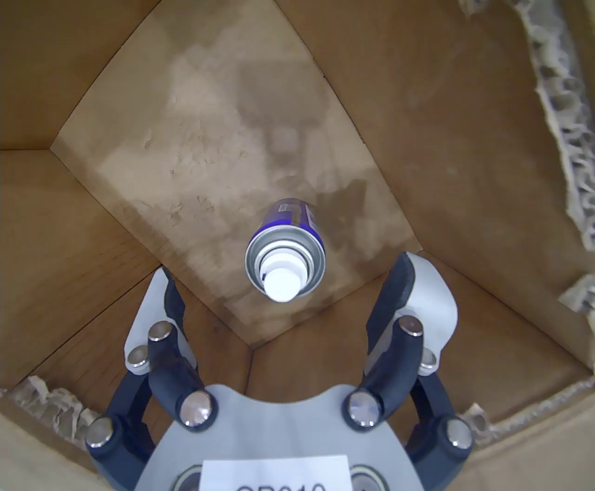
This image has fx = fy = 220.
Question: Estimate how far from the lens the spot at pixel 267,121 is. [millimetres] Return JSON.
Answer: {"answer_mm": 177}

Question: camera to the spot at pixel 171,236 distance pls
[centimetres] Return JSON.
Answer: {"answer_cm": 21.7}

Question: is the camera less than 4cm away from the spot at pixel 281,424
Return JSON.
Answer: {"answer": false}

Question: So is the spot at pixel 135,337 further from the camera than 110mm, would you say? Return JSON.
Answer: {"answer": false}

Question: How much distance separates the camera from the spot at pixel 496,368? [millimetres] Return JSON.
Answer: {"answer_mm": 102}

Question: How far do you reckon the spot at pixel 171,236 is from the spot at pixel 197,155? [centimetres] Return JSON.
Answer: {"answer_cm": 8.2}

